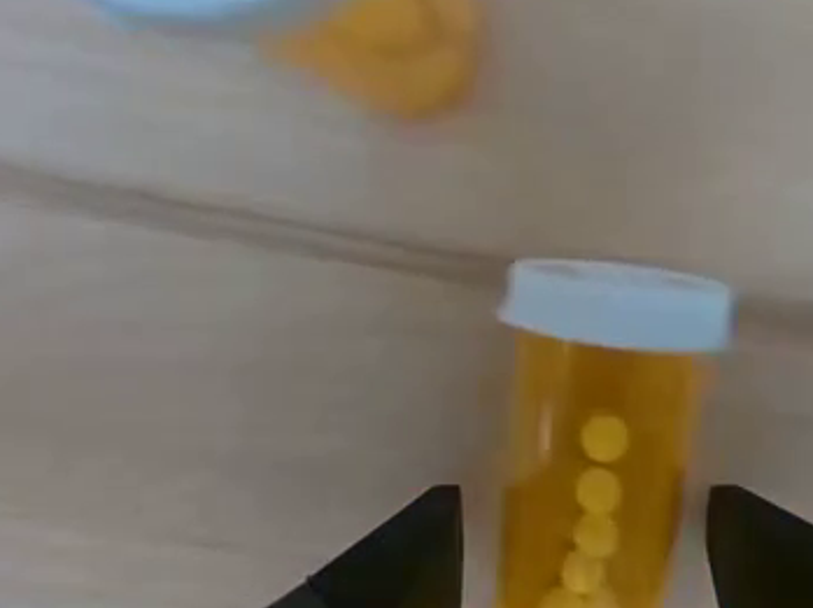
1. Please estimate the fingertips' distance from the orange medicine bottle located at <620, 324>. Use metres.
0.032
